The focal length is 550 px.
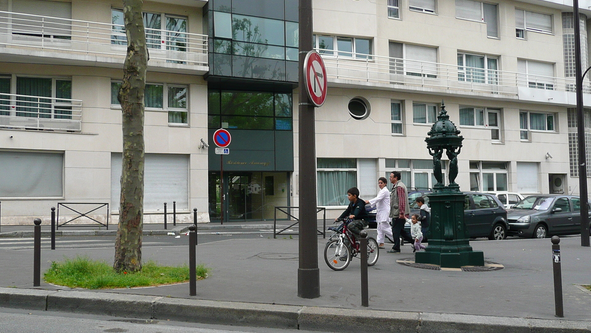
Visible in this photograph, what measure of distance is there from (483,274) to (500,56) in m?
24.0

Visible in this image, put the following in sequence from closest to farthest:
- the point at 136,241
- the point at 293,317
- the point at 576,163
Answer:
1. the point at 293,317
2. the point at 136,241
3. the point at 576,163

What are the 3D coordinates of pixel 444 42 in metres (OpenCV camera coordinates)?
(7.85, -6.49, 28.74)

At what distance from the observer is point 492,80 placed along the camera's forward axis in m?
30.0

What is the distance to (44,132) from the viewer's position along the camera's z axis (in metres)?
21.0

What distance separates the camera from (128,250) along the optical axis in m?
8.10

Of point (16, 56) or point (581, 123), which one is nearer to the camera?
point (581, 123)

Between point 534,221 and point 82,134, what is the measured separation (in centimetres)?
1668

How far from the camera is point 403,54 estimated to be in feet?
91.1

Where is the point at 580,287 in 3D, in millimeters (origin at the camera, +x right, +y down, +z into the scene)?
(4083, 1729, 7804)

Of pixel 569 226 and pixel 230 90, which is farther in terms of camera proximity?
pixel 230 90

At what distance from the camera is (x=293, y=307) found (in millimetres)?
6367

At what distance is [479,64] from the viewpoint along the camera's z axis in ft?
98.9

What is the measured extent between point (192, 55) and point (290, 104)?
4979 millimetres

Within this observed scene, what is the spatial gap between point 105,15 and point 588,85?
27.2 metres

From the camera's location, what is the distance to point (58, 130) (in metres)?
21.3

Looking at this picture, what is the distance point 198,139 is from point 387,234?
13.1 m

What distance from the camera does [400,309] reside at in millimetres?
6348

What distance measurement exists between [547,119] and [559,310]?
2899 centimetres

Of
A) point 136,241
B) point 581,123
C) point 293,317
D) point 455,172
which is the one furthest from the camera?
point 581,123

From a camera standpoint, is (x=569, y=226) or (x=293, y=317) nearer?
(x=293, y=317)

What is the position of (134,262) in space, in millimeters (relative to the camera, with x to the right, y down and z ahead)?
(-2341, 1401, 8145)

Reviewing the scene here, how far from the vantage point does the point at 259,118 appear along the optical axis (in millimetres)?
24599
